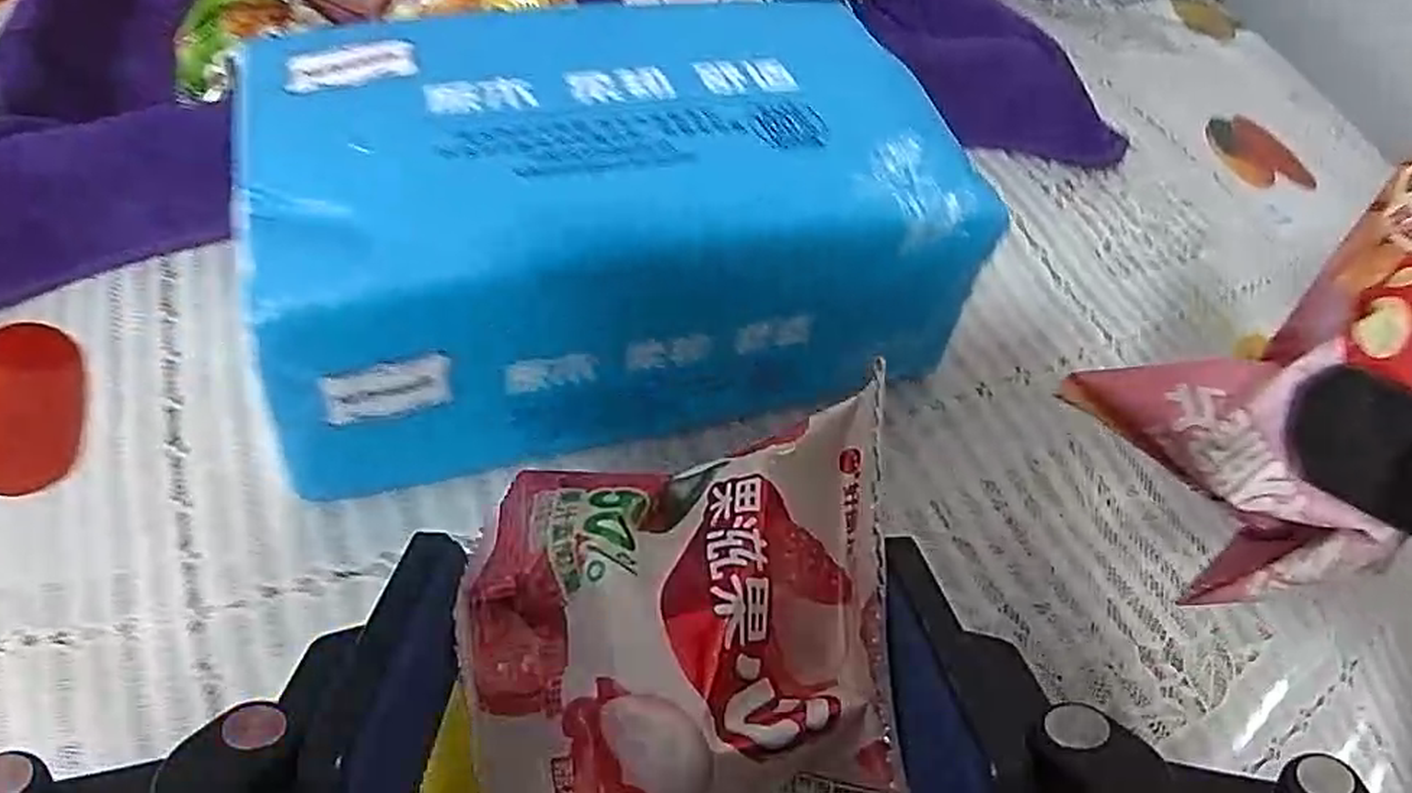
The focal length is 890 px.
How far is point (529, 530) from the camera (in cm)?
11.7
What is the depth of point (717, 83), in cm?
18.3
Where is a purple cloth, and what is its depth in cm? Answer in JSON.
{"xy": [87, 176], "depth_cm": 18.2}
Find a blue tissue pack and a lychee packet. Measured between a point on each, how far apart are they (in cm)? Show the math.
Blue tissue pack: at (529, 234), depth: about 14.9 cm
Lychee packet: at (665, 639), depth: about 10.1 cm
Gap in the image plane: about 5.7 cm
Depth gap = 14.9 - 10.1 = 4.8 cm
Total distance = sqrt(gap in the image plane^2 + depth gap^2) = sqrt(5.7^2 + 4.8^2) = 7.5 cm
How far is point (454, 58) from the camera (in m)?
0.175
